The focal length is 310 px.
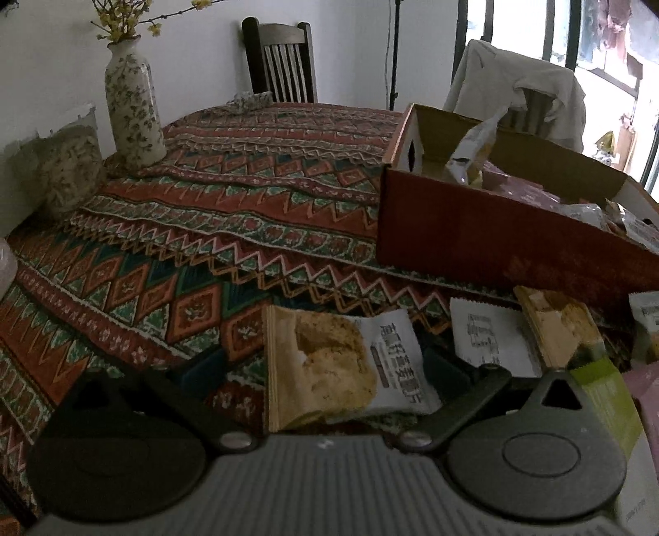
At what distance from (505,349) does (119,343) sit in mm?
227

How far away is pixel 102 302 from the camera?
0.180 meters

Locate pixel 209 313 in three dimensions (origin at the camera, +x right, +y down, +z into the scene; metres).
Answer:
(-0.072, 0.024, 0.178)

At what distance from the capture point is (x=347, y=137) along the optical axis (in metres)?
0.417

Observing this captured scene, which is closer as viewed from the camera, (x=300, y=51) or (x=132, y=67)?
(x=132, y=67)

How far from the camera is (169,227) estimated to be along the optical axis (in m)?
0.245

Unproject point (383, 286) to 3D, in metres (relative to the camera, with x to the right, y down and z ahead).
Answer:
(0.036, 0.007, 0.197)

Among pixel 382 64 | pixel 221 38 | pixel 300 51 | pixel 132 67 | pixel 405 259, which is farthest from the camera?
pixel 382 64

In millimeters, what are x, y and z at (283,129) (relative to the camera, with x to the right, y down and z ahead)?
(-70, -231, 450)

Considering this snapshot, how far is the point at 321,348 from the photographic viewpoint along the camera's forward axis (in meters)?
0.141

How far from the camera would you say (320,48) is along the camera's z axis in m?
1.068

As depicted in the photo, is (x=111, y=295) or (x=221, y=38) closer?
(x=111, y=295)

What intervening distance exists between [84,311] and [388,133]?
1.490ft

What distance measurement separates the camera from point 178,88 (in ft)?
1.662

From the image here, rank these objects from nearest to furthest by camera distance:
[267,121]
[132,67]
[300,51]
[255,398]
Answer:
1. [255,398]
2. [132,67]
3. [267,121]
4. [300,51]

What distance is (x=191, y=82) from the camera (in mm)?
532

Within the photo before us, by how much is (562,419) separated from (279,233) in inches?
8.64

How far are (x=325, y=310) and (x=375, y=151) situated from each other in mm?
269

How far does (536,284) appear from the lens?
0.174 m

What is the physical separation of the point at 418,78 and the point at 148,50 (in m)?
1.524

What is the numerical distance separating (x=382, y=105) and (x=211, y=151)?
1520mm

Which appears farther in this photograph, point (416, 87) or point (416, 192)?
point (416, 87)

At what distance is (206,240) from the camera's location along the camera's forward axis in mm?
229
